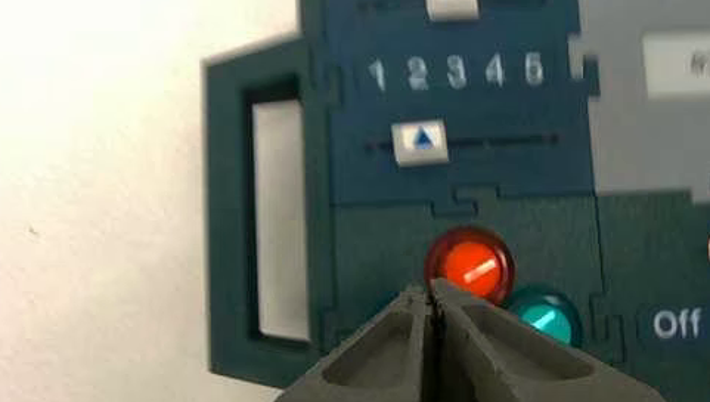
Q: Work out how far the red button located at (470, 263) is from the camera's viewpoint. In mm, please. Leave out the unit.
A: 230
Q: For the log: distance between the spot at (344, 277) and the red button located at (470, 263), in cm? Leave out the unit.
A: 4.7
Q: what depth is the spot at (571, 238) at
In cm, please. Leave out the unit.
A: 23.9
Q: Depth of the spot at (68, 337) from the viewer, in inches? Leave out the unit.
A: 12.9
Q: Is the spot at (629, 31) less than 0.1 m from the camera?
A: Nope
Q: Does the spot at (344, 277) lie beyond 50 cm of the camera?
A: Nope
